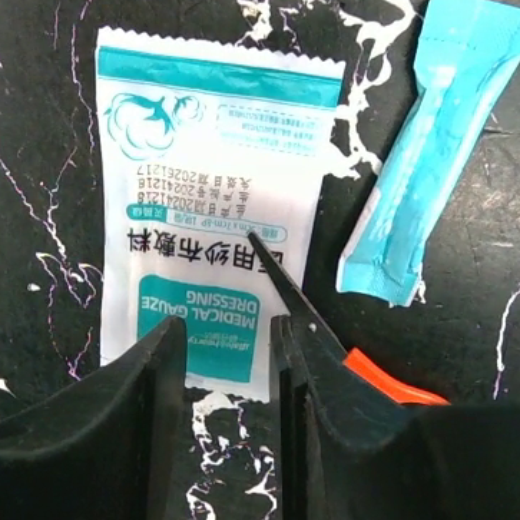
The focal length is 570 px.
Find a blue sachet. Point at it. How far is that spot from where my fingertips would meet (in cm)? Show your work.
Where the fingertips would meet: pixel (226, 325), depth ≈ 14.9 cm
Blue sachet: pixel (436, 149), depth ≈ 13.4 cm
Forward = object depth - fingertip depth = 13.4 - 14.9 = -1.5 cm
Right of the fingertips ≈ 5.1 cm
Down from the fingertips ≈ -4.3 cm
Straight-line distance = √(forward² + right² + down²) = √((-1.5)² + 5.1² + (-4.3)²) = 6.8 cm
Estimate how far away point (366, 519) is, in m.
0.05
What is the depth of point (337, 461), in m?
0.05
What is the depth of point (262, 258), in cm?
15.5
